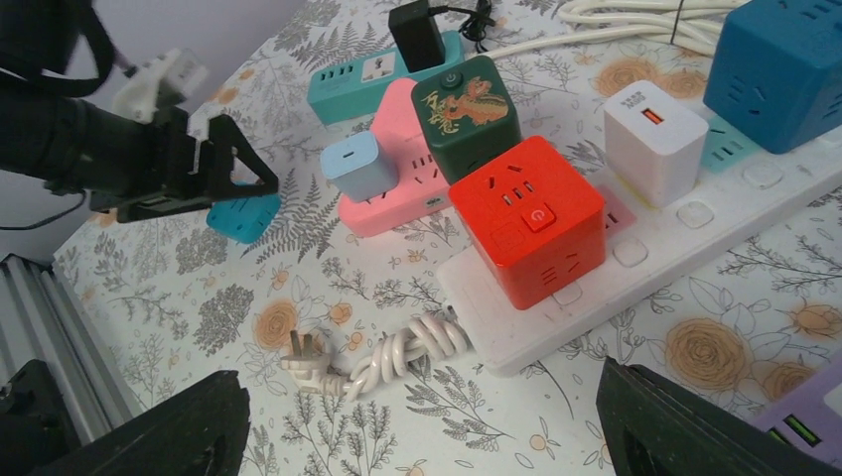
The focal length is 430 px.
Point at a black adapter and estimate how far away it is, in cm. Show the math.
Pixel: (413, 27)
Edges: (396, 44), (437, 29)
Size in pixels = √((437 - 396)² + (44 - 29)²) = 44 px
True size ≈ 3.6 cm
Distance = focal length · true size / size in pixels = 430 · 3.6 / 44 = 35.2 cm
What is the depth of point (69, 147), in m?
0.265
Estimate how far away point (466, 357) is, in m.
0.272
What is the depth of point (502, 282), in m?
0.218
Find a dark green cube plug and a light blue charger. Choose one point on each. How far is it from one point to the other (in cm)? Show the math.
Dark green cube plug: at (463, 103), depth ≈ 25.7 cm
Light blue charger: at (360, 171), depth ≈ 29.1 cm
Offset in the image plane ≈ 7.5 cm
Depth offset = 29.1 - 25.7 = 3.4 cm
Distance = √(offset in the image plane² + depth offset²) = √(7.5² + 3.4²) = 8.2 cm
